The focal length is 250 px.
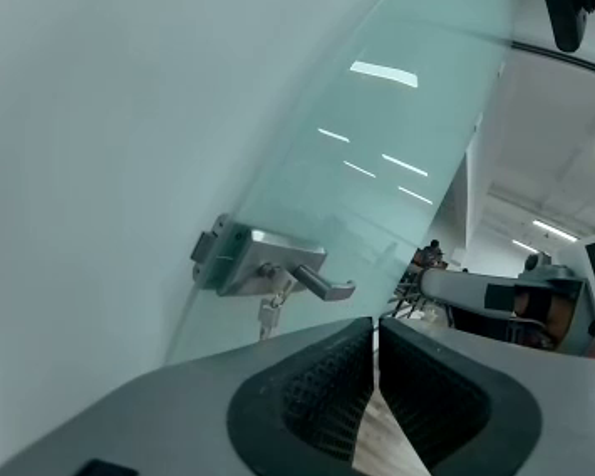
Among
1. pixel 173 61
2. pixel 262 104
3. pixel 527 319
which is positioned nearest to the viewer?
pixel 527 319

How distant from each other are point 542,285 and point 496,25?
1.077m

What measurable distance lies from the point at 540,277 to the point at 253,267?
27.9cm

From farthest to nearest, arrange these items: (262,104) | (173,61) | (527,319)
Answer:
(262,104), (173,61), (527,319)

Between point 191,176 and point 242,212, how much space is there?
0.393 ft

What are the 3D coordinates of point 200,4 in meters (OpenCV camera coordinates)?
(-0.120, -0.232, 0.204)

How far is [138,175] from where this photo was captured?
0.902 ft

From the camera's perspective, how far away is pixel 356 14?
308 millimetres

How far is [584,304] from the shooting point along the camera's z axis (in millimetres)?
126

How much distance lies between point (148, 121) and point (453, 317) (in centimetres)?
37.3

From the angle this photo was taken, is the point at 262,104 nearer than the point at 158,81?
No

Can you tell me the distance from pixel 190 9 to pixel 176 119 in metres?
0.119

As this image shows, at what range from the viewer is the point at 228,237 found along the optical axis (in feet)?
0.800

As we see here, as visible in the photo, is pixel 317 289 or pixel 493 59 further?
pixel 493 59

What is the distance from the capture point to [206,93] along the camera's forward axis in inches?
10.74

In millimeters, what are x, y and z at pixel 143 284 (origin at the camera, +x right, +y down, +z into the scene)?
(-211, 65, 345)

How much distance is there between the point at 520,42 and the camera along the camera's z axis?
0.715 metres

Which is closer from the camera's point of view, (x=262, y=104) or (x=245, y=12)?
(x=245, y=12)

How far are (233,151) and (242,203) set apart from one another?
0.127 m

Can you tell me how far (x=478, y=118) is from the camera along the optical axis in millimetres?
873

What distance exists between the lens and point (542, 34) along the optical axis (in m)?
0.614

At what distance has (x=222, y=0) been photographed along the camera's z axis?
0.212 m

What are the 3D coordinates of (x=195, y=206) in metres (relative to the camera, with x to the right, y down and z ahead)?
(-0.140, -0.039, 0.350)
